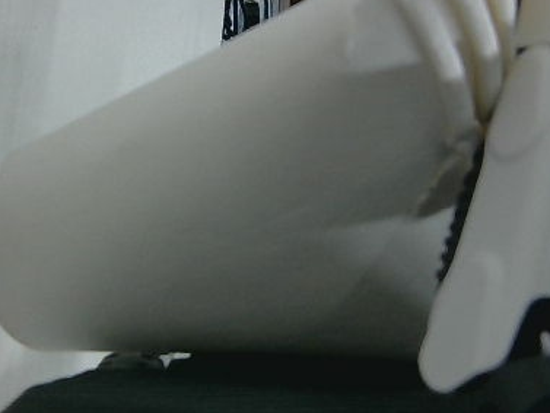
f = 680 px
Q1. Need depth of pixel (464, 165) from the camera. Answer in a sentence.
A1. Pixel (464, 165) is at a depth of 94 millimeters.

Q2. How much distance separates the camera from the point at (231, 219)? Answer in a sentence.
A2. The camera sees the point at (231, 219) at a depth of 106 millimeters.

Q3. I'd like to know which is nearer the camera: pixel (528, 228) or pixel (89, 50). Answer in a sentence.
A3. Between pixel (528, 228) and pixel (89, 50), the one more in the foreground is pixel (528, 228).

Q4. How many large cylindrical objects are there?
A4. There is one.

Q5. i need the depth for pixel (32, 37)
Answer in a sentence.
A5. The camera is separated from pixel (32, 37) by 215 millimeters.

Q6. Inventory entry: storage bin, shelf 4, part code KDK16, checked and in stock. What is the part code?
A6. KDK16

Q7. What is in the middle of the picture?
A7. It is a smooth, whitish, roughly cylindrical object.

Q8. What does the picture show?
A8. A close-up of a large, smooth, whitish rounded object next to pale gripper-like parts, with dark material along the bottom.

